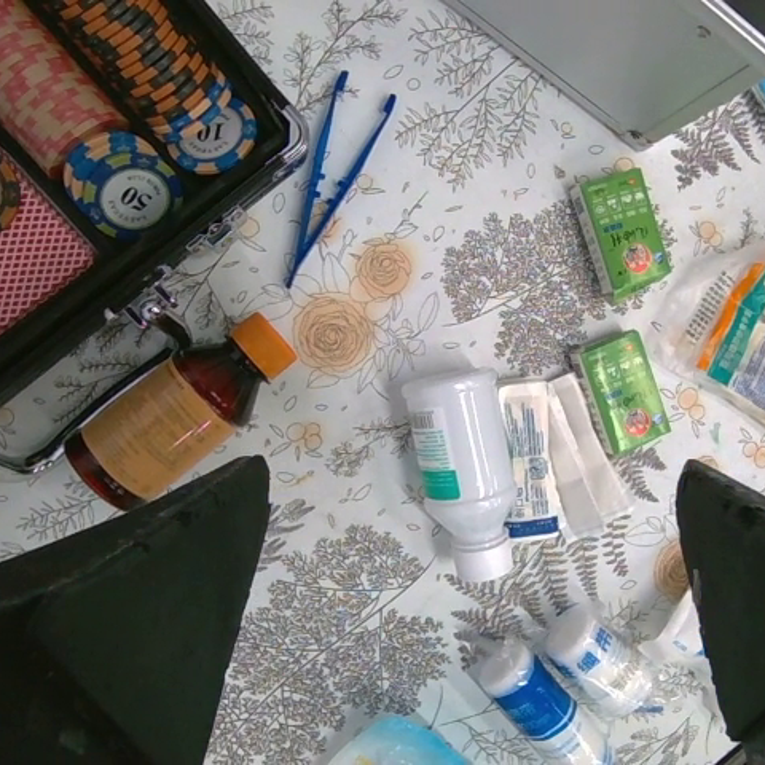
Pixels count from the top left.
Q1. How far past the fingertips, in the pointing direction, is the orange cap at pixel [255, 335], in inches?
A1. 5.1 inches

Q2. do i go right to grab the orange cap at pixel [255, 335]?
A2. No

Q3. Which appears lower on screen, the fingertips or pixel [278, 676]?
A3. Pixel [278, 676]

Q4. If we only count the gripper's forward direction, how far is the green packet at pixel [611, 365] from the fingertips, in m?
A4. 0.158 meters

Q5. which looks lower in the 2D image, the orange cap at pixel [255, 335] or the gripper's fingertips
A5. The gripper's fingertips

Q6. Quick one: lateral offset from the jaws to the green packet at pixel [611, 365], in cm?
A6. 7.2 centimeters right

